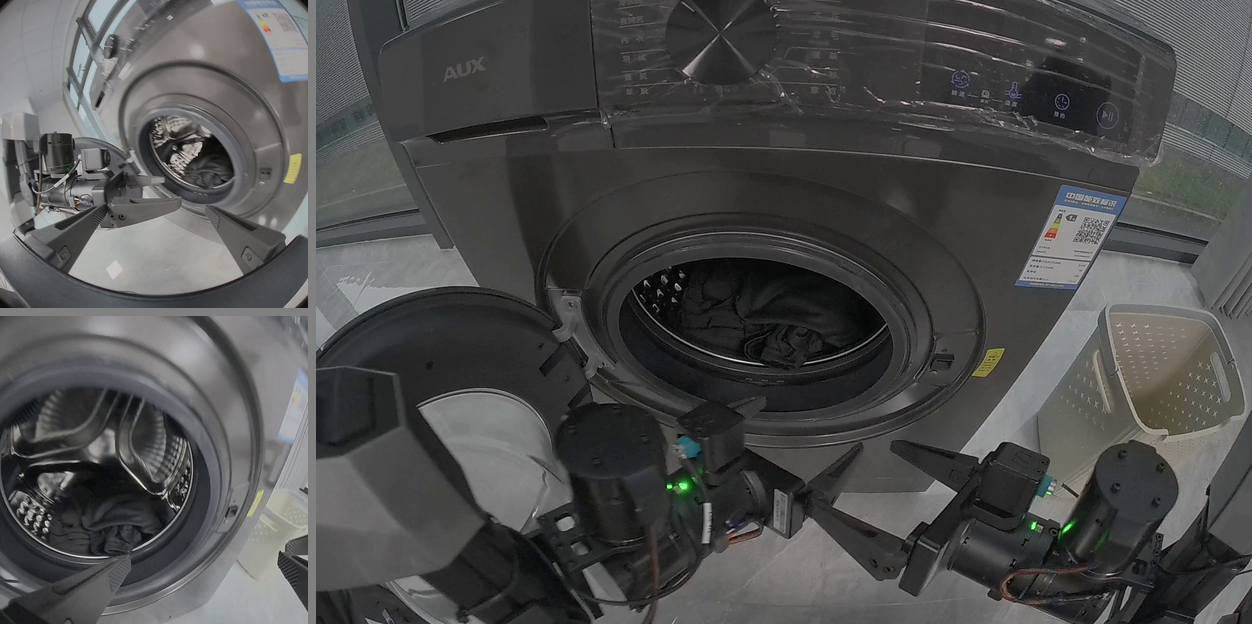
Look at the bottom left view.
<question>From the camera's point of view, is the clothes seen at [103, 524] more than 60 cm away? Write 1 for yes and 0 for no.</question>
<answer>0</answer>
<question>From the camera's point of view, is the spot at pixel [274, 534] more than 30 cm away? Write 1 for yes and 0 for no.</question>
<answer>1</answer>
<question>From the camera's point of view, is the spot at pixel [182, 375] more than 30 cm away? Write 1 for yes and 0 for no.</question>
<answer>0</answer>
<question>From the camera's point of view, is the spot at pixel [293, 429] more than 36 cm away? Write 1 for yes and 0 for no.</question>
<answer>0</answer>
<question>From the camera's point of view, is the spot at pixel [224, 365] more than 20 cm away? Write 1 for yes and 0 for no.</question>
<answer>0</answer>
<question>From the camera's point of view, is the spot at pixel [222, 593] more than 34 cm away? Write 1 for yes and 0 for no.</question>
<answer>1</answer>
